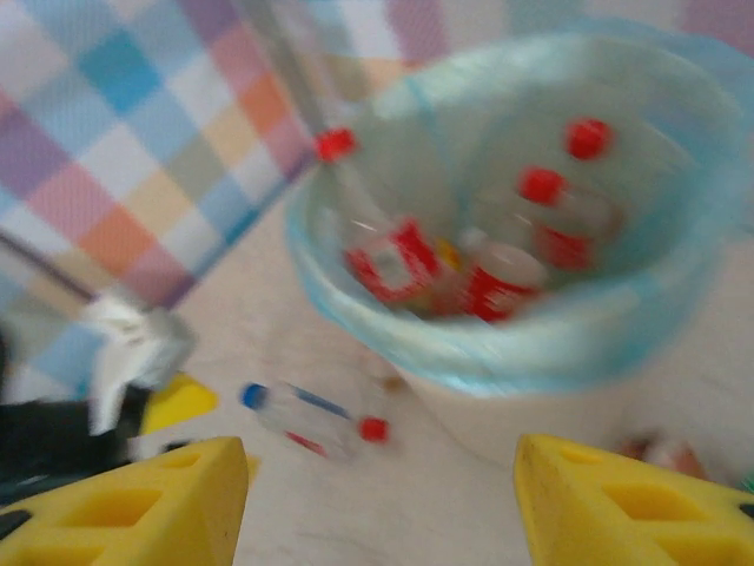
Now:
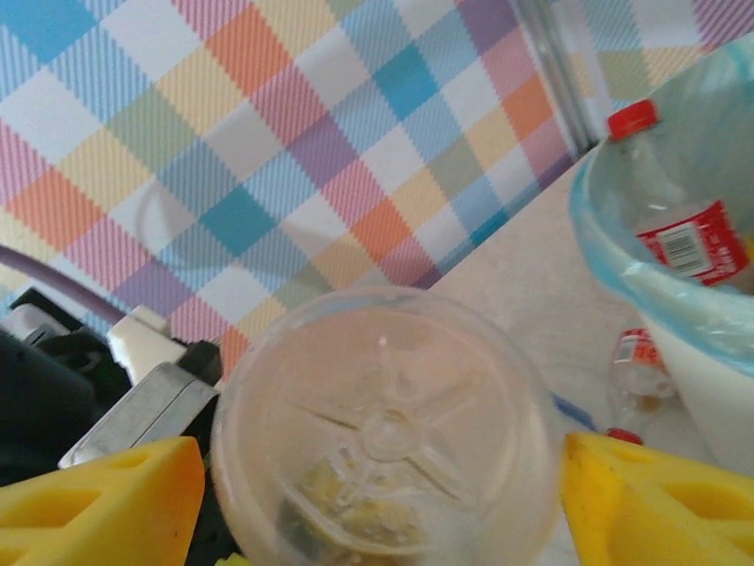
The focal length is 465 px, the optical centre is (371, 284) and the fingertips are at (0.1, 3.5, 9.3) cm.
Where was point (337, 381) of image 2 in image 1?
out of view
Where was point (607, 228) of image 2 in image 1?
[319, 259]
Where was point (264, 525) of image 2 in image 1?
out of view
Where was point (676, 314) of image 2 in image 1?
[376, 339]
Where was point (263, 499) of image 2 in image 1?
out of view
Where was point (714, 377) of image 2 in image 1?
[418, 378]
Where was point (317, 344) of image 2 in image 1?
out of view
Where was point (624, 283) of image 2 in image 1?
[334, 312]
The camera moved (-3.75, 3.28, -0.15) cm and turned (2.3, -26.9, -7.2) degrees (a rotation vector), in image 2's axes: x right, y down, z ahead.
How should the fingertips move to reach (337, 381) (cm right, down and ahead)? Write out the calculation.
In image 1: out of view, so can't triangulate
Estimated depth ~ 9.8 cm
Right of the camera = (x - centre x) * depth / focal length = (337 - 371) * 9.8 / 465 = -0.7 cm
Down from the camera = (y - centre y) * depth / focal length = (381 - 284) * 9.8 / 465 = 2.0 cm
From the fingertips = (right, down, depth) - fingertips = (-0.7, 2.0, 9.8) - (0.1, 3.5, 9.3) = (-0.8, -1.5, 0.5) cm
Between the fingers? maybe
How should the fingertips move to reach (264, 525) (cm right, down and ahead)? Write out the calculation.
In image 1: out of view, so can't triangulate
Estimated depth ~ 8.3 cm
Right of the camera = (x - centre x) * depth / focal length = (264 - 371) * 8.3 / 465 = -1.9 cm
Down from the camera = (y - centre y) * depth / focal length = (525 - 284) * 8.3 / 465 = 4.3 cm
From the fingertips = (right, down, depth) - fingertips = (-1.9, 4.3, 8.3) - (0.1, 3.5, 9.3) = (-2.0, 0.8, -1.0) cm
Between the fingers? maybe
